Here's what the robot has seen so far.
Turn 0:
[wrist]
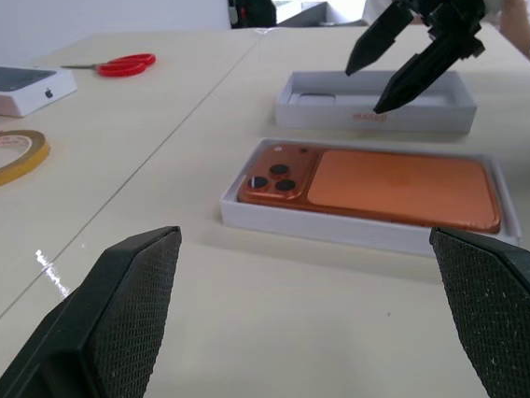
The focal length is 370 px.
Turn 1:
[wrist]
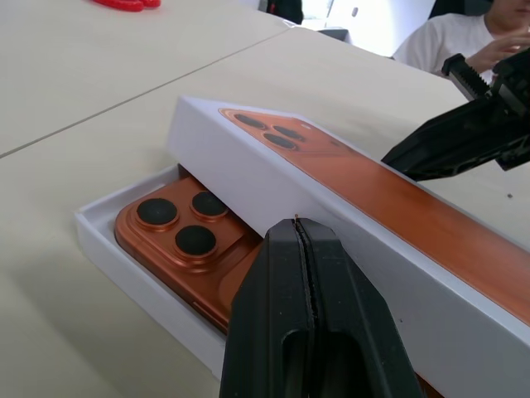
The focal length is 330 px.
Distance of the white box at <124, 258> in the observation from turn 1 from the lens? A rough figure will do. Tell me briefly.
Around 113 mm.
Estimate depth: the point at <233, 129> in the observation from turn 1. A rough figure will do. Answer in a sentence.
It's 118 mm away.
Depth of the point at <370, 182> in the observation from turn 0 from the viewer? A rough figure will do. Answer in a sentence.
I'd say 245 mm.
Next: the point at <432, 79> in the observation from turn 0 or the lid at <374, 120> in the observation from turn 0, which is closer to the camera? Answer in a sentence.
That would be the point at <432, 79> in the observation from turn 0.
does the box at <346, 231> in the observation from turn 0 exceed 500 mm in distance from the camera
No.
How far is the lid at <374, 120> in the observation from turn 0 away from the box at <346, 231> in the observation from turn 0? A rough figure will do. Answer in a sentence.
It comes to 155 mm.
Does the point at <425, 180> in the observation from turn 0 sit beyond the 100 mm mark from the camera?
Yes.
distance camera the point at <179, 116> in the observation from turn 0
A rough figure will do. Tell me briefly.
Roughly 410 mm.
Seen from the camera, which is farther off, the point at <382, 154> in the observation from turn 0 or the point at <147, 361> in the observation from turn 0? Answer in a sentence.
The point at <382, 154> in the observation from turn 0 is deeper.
